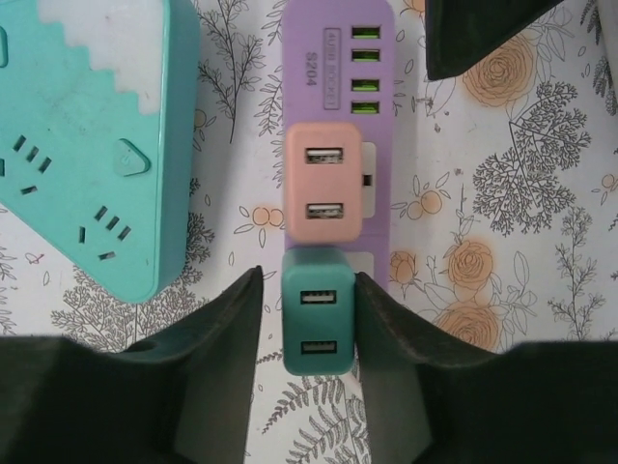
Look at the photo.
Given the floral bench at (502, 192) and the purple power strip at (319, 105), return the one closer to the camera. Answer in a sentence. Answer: Out of the floral bench at (502, 192) and the purple power strip at (319, 105), closest to the camera is the purple power strip.
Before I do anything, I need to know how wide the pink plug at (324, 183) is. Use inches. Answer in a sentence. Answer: To fit around the pink plug at (324, 183), the fingers should spread 1.0 in.
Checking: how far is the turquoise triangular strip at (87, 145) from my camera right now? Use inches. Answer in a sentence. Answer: The depth of the turquoise triangular strip at (87, 145) is 6.0 in.
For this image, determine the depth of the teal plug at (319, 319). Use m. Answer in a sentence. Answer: The teal plug at (319, 319) appears at a camera distance of 0.127 m.
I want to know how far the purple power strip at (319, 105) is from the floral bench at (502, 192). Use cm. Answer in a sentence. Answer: The purple power strip at (319, 105) and the floral bench at (502, 192) sit about 11.5 cm from each other.
